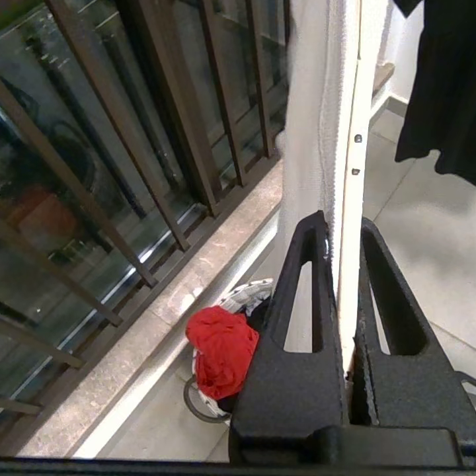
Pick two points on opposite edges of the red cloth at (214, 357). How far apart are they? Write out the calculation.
True size ≈ 18.8 cm
Opposite edges: (203, 392), (229, 313)
Apparent size = √((229 − 203)² + (392 − 313)²) = 83 px
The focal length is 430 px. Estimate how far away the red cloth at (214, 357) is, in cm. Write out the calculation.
Depth = focal length × true size / apparent size = 430 × 18.8 / 83 = 97.4 cm
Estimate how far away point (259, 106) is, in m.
1.155
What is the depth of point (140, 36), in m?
0.728
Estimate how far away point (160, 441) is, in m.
1.177
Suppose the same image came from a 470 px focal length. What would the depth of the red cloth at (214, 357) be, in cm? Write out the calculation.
Depth = focal length × true size / apparent size = 470 × 18.8 / 83 = 106.5 cm
